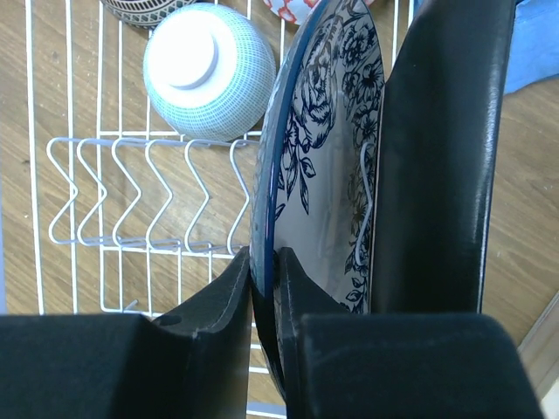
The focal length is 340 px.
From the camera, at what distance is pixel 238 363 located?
0.308 feet

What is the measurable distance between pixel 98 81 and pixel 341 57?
0.272m

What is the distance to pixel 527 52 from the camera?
248 millimetres

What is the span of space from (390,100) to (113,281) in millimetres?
331

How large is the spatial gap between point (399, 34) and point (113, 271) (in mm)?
350

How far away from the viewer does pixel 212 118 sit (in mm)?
262

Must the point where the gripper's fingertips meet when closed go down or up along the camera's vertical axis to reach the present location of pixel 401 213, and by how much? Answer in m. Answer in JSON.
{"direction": "up", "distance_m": 0.019}

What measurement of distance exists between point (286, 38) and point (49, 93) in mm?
246

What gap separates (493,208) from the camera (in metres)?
0.291

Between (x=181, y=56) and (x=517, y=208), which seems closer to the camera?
(x=181, y=56)

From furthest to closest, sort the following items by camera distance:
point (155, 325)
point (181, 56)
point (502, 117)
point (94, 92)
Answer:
point (94, 92) → point (502, 117) → point (181, 56) → point (155, 325)

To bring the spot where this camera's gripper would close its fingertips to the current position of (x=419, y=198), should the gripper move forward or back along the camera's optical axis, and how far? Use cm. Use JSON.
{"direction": "back", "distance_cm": 4.0}

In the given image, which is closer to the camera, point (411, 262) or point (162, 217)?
point (411, 262)

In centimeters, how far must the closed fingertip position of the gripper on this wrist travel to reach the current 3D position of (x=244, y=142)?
18.0

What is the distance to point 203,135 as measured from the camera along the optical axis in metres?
0.279

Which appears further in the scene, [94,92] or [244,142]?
[94,92]

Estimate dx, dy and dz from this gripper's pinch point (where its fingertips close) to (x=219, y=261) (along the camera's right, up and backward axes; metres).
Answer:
(-0.054, -0.029, -0.183)

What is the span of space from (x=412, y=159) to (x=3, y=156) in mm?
421

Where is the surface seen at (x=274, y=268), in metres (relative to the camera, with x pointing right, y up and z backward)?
(-0.003, -0.021, -0.124)

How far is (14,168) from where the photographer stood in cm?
35.8

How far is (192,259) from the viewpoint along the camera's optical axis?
33.6 cm

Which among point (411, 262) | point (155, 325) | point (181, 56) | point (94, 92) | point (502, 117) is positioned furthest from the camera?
point (94, 92)

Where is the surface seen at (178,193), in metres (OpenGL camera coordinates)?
(-0.100, 0.018, -0.333)

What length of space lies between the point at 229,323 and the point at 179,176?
0.274 metres

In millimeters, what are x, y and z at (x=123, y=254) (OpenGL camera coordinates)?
(-161, -44, -348)

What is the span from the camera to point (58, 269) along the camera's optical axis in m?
0.360

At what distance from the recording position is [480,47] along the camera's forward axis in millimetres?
90
